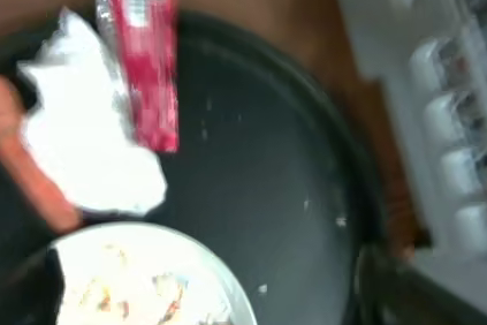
[request] From the gripper, is the red wrapper at (141, 57) toward the right or left edge of the image?
[reply] Left
[request] From the camera's view, does the round black tray at (281, 156) sit to the right or to the left of the red wrapper at (141, 57)?
[reply] Right
[request] Which way in the image, up or down, should the robot move the round black tray at (281, 156) to put it at the red wrapper at (141, 57)?
[reply] Up
